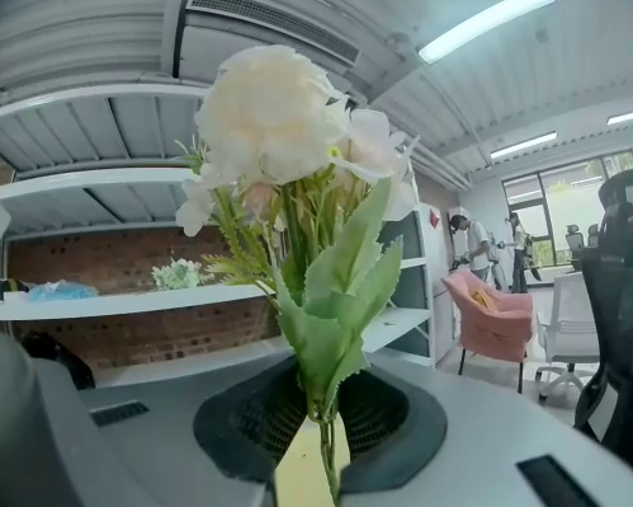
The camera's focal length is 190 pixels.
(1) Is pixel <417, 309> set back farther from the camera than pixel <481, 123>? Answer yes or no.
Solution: No
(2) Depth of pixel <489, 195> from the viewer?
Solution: 3.26 metres
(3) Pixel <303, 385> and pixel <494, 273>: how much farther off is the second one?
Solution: 1.80 metres
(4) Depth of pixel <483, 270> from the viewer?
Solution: 1.93 metres
